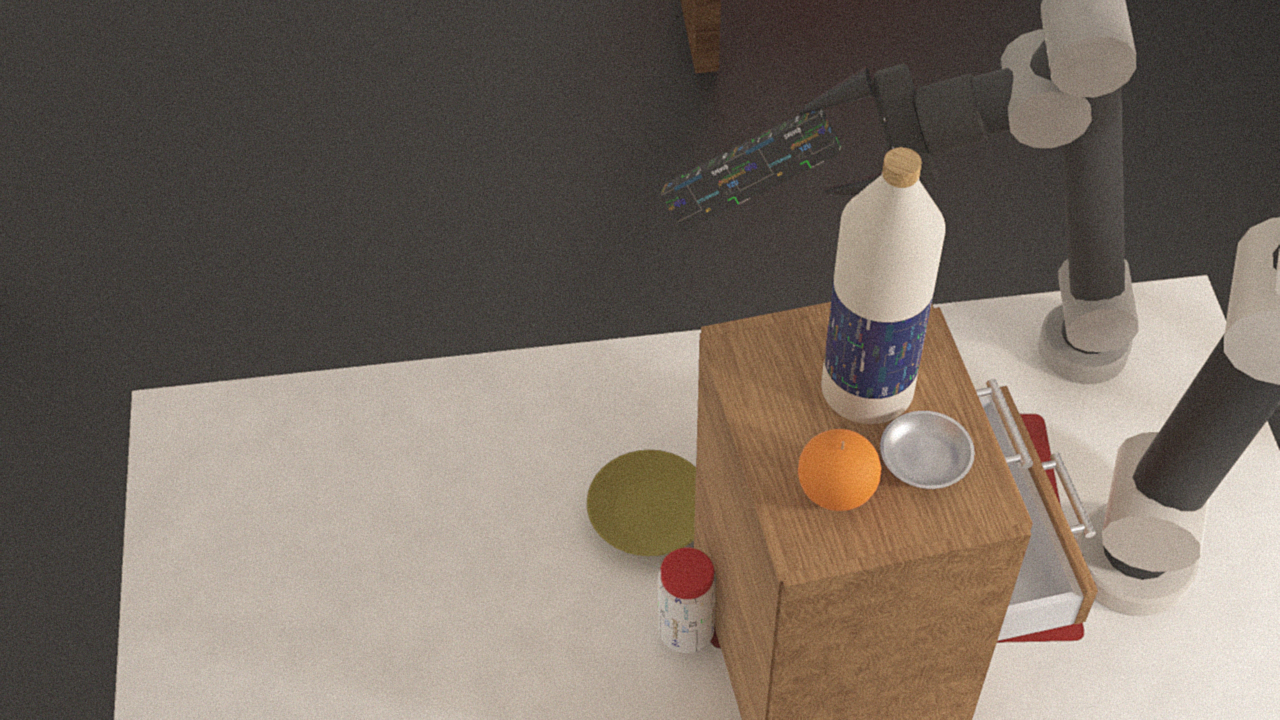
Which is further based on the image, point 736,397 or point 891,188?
point 736,397

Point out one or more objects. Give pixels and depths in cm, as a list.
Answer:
- jar [686,600]: 189.8 cm
- box [751,168]: 196.5 cm

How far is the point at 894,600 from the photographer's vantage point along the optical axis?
5.343 feet

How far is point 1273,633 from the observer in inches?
78.74

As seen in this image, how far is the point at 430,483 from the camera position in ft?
7.00

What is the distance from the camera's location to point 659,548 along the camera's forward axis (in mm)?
2057

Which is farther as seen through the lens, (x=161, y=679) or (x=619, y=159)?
(x=619, y=159)

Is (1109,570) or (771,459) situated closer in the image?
(771,459)

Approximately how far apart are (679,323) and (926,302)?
171.6 cm

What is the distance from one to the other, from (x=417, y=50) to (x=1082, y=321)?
1948mm

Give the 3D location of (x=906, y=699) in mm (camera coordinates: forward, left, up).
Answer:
(1811, -272, -347)

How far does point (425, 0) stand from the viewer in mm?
3779

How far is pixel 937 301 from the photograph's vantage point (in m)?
3.27

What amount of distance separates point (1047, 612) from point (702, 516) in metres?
0.39

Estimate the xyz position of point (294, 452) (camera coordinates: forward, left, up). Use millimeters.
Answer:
(2162, 421, -113)

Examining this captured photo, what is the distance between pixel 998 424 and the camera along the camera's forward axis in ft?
6.23

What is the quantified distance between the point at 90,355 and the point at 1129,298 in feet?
6.32

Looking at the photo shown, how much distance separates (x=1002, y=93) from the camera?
1873 mm
